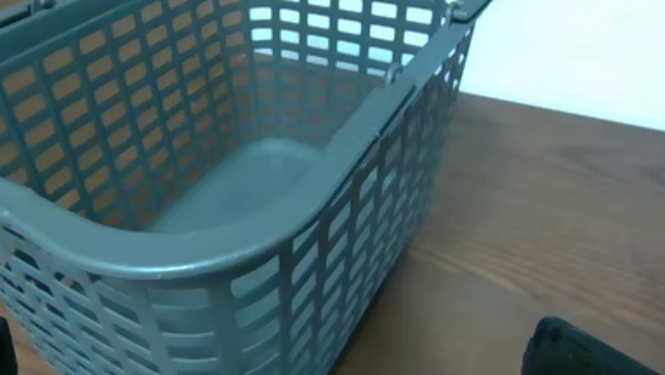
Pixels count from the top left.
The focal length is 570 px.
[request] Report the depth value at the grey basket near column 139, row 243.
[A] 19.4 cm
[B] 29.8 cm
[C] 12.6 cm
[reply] [A]
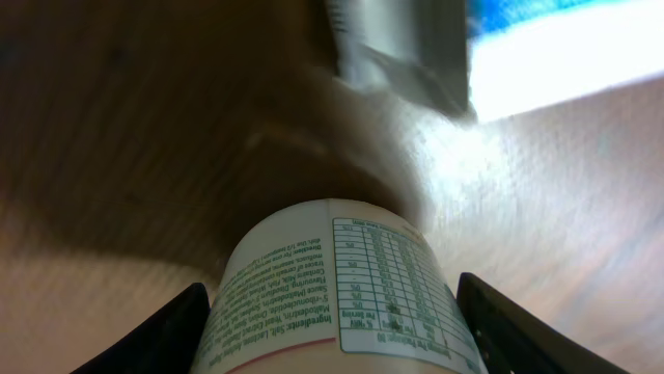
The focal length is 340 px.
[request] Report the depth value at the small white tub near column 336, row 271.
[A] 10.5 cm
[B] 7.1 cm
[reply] [B]
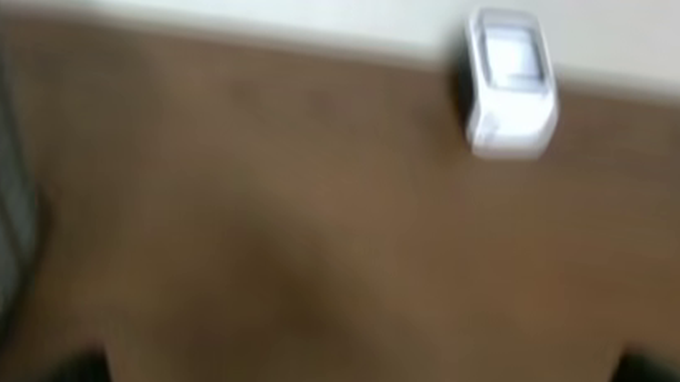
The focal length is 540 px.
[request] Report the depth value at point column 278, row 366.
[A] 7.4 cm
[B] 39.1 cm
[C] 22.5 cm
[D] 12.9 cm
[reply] [B]
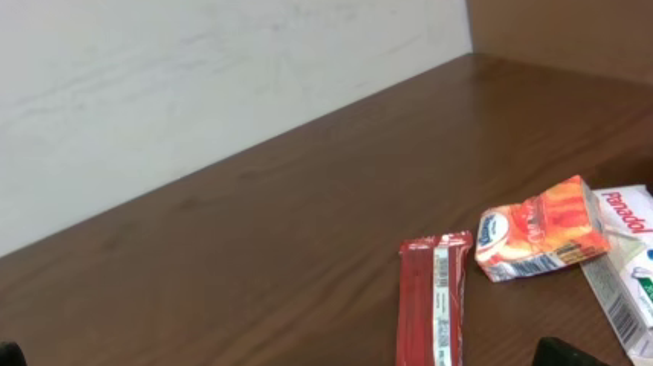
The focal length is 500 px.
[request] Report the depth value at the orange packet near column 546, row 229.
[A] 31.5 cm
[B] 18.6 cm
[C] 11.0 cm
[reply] [A]
